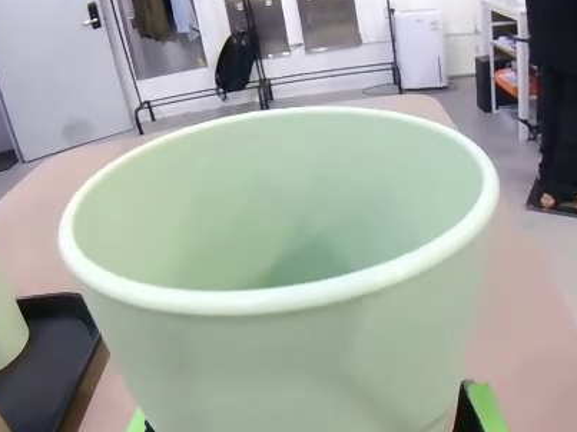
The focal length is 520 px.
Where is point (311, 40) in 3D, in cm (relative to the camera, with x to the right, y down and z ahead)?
(16.2, -130.4, 370.7)

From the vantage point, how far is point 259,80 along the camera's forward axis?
3845 millimetres

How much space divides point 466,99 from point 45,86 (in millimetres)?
3200

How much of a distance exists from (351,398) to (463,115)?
10.604 ft

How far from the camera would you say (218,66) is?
3704 millimetres

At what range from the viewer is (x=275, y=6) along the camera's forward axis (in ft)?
11.803

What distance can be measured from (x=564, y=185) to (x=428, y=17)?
1.997m

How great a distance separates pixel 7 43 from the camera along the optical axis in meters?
3.626

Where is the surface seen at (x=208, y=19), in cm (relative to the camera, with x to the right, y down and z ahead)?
(-60.1, -147.0, 365.7)

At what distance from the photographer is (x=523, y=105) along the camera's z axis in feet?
8.048

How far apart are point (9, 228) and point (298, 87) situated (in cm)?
351.6

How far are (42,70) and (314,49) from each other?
7.080 feet

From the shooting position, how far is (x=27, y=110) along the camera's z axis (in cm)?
389.0

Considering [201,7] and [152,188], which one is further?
[201,7]

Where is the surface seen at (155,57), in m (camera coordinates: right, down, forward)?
(-1.029, -1.228, 3.804)

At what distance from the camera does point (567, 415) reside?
207 millimetres

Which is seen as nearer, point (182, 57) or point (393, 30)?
point (393, 30)

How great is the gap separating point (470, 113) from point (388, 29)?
3.309 feet

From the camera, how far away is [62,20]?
3.572 meters

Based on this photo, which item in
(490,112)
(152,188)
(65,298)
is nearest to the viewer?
(152,188)

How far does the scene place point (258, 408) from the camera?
0.069m

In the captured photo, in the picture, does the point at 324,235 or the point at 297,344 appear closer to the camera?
the point at 297,344

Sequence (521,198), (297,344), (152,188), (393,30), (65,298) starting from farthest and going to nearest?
1. (393,30)
2. (521,198)
3. (65,298)
4. (152,188)
5. (297,344)
